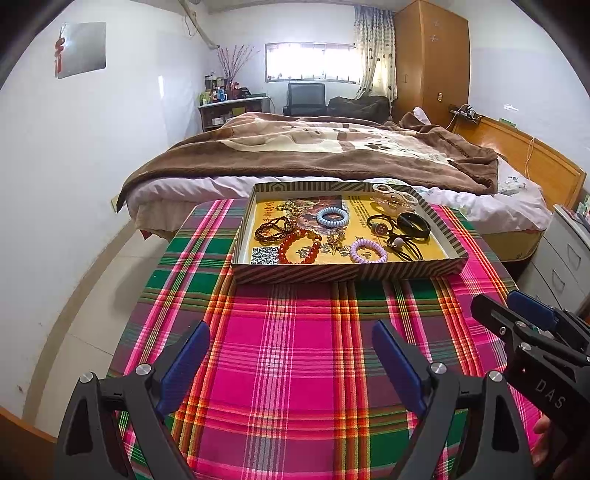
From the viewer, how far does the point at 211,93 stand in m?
1.952

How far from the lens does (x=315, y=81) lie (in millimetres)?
2075

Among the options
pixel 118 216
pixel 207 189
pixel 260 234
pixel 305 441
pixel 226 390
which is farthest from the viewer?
pixel 118 216

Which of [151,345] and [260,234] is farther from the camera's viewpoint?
[260,234]

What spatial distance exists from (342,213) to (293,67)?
107.88 inches

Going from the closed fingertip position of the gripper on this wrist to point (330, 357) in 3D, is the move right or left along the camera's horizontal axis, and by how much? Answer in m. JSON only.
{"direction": "right", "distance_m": 0.037}

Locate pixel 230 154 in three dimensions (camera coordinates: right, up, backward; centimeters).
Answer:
(-23.3, 39.0, -76.8)

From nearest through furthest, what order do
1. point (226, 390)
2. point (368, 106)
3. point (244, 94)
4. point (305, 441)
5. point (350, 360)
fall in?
point (305, 441) → point (226, 390) → point (350, 360) → point (368, 106) → point (244, 94)

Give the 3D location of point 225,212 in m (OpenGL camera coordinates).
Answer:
(-0.127, 0.086, -0.409)

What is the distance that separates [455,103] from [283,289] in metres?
2.408

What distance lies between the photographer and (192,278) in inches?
11.17

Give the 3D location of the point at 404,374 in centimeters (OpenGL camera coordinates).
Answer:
(4.5, -4.6, -7.4)

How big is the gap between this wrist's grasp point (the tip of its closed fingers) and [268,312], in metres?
0.119

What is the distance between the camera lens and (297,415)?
159mm

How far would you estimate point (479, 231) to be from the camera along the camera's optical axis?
60.1 cm

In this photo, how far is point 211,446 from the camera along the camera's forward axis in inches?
5.23

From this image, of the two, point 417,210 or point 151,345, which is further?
point 417,210

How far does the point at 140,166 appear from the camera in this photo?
128.6cm

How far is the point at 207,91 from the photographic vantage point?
195.0cm

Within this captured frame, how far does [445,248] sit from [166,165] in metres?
0.803

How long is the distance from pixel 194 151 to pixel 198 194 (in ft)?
0.839

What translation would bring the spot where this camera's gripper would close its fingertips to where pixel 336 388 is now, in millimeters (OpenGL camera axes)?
(40, -82, -47)

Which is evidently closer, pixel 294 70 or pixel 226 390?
pixel 226 390

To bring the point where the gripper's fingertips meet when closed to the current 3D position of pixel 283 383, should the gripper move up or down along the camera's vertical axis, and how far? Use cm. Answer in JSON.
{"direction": "down", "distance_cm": 7.8}

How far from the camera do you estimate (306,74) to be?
6.740ft

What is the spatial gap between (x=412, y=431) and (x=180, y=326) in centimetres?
26.0

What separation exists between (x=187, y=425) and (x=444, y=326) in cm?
29.0
